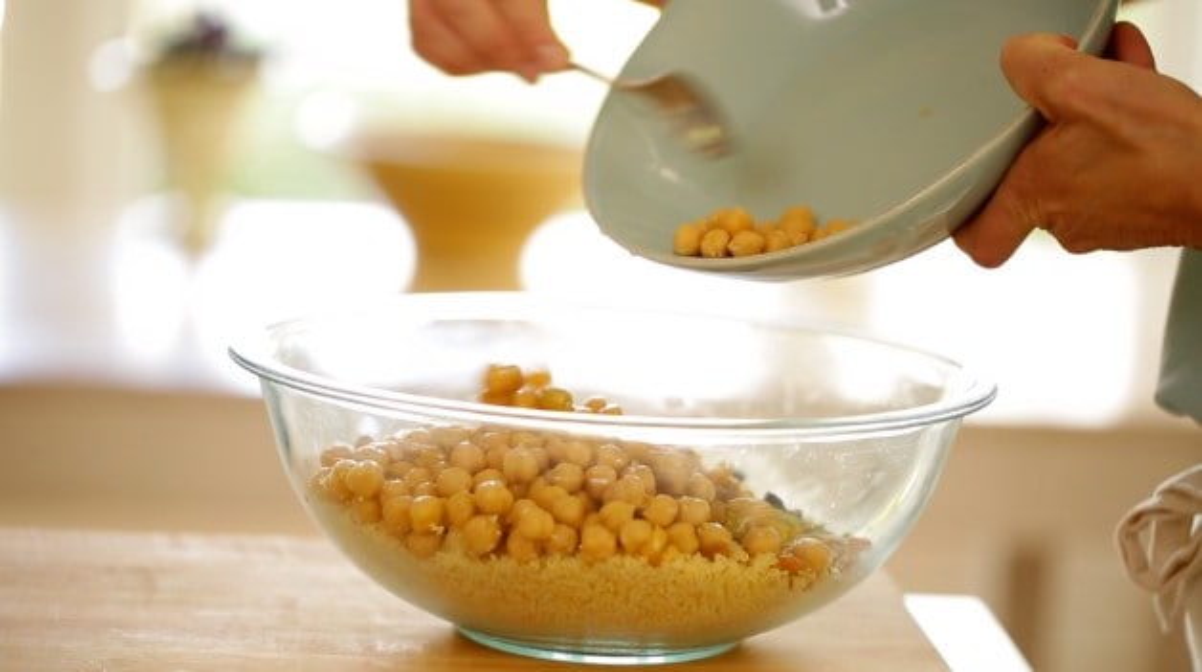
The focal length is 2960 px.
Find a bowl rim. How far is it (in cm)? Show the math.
Location: (601, 424)
Opposite edges: (228, 349), (992, 401)
Size in pixels = √((992 − 228)² + (401 − 349)²) = 766 px
Physical size ≈ 29.8 cm
Distance from the camera = focal length × physical size ÷ size in pixels = 2960 × 29.8 ÷ 766 = 115.2 cm
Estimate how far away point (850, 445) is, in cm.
116.8
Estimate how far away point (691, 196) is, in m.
1.31
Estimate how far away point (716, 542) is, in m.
1.15
